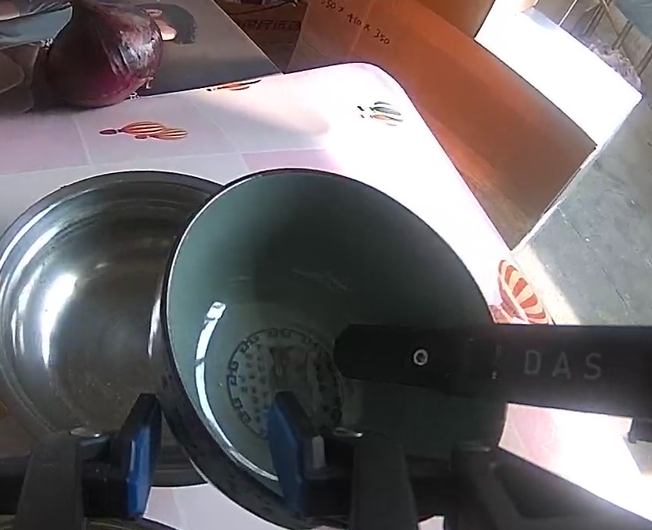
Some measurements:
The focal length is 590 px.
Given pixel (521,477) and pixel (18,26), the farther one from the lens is pixel (18,26).
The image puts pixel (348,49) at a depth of 100.3 cm.
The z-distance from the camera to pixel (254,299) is 19.0 cm.
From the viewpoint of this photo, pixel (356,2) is 94.1 cm away.
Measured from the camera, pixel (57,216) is 27.1 cm away.
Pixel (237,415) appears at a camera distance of 16.9 cm.
